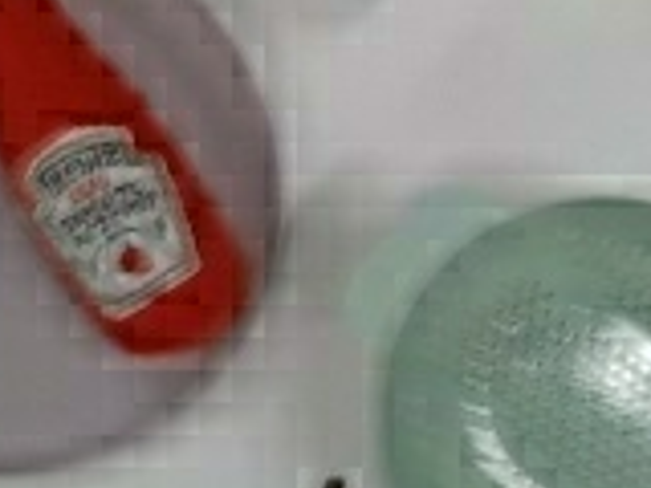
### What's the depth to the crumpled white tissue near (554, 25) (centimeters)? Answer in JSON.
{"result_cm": null}

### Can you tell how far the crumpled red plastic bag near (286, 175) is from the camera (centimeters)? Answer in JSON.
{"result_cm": null}

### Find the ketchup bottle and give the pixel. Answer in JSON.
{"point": [91, 156]}

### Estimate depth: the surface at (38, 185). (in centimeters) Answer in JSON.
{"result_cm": 51.6}

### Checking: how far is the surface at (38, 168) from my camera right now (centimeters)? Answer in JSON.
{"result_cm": 51.6}

